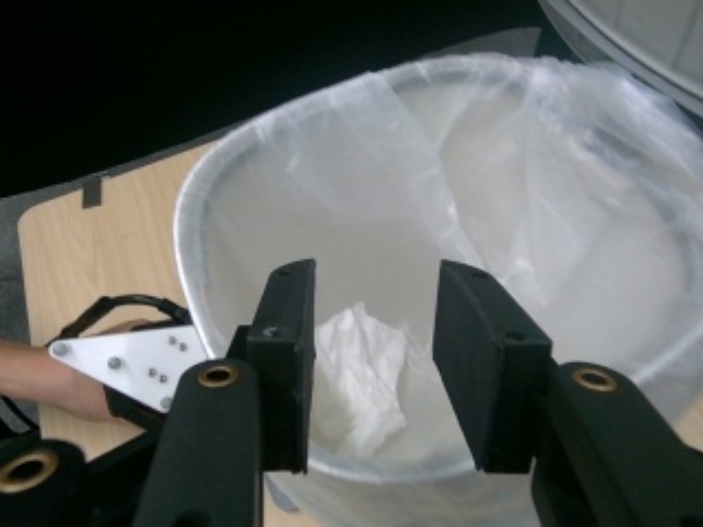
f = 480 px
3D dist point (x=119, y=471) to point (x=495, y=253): 27.9 centimeters
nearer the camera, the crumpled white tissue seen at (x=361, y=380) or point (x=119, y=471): point (x=119, y=471)
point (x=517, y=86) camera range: 24.8 centimeters
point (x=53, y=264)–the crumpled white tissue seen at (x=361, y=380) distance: 38.5 centimeters
